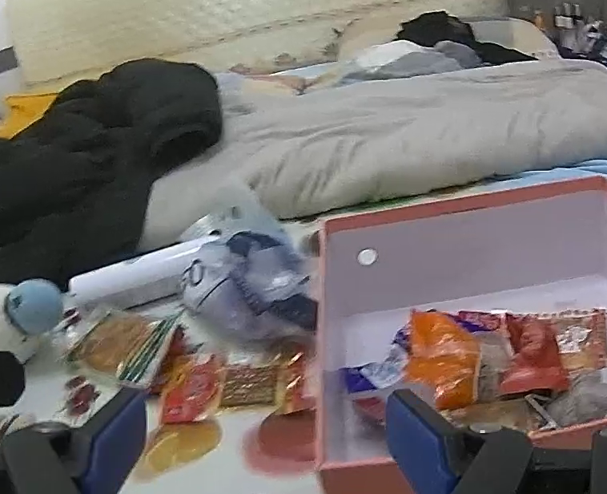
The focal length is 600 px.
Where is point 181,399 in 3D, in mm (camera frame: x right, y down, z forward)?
(-115, 145, 545)

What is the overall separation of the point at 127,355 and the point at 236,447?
0.605ft

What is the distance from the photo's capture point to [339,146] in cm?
90.7

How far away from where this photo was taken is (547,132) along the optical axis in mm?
844

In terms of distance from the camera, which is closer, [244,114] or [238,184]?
[238,184]

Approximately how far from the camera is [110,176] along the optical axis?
35.46 inches

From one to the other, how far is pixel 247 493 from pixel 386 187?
533mm

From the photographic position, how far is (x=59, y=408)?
56.9cm

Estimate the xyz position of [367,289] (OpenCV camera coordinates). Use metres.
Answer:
(0.067, 0.044, 0.618)

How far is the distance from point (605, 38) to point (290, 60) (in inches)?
44.00

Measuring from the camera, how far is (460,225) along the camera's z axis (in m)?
0.58

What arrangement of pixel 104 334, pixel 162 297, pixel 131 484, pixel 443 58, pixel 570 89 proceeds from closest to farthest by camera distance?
pixel 131 484, pixel 104 334, pixel 162 297, pixel 570 89, pixel 443 58

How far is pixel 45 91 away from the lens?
1985 millimetres

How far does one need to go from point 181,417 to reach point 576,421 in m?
0.34

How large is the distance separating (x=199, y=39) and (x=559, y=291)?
65.95 inches

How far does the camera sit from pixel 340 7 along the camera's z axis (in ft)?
6.27

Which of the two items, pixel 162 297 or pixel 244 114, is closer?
pixel 162 297

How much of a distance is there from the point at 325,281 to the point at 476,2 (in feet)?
5.79

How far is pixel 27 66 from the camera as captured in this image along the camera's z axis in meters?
1.96

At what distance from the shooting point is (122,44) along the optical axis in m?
1.94

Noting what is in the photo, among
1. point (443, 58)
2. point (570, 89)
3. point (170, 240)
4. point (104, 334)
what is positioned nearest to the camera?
point (104, 334)

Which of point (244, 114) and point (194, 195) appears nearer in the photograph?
point (194, 195)

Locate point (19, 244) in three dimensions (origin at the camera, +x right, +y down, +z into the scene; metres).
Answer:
(-0.412, -0.006, 0.797)
